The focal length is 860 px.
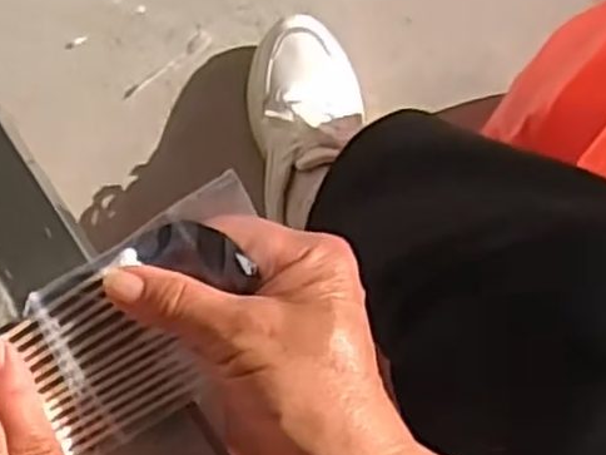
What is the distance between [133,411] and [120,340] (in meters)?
0.028

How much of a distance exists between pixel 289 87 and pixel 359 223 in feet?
0.699

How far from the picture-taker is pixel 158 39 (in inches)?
31.61

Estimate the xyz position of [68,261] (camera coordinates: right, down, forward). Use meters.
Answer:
(-0.091, 0.013, 0.322)

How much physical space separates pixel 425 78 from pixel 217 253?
0.522 metres

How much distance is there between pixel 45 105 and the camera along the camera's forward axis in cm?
78.2

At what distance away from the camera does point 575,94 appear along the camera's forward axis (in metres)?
0.617

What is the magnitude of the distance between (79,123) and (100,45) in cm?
7.3

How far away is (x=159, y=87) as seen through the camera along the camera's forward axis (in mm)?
797

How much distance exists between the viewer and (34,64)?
0.780 m

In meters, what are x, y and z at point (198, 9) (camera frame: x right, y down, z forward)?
(-0.100, -0.200, 0.813)

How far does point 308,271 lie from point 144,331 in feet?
0.217

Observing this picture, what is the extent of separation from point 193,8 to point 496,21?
0.881 feet

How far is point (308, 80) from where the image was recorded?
2.454 feet

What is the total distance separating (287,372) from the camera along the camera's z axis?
0.927ft

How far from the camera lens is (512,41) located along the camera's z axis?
2.683 feet

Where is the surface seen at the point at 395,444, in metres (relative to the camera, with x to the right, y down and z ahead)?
(0.029, 0.071, 0.284)

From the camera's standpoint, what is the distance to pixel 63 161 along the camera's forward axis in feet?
2.585
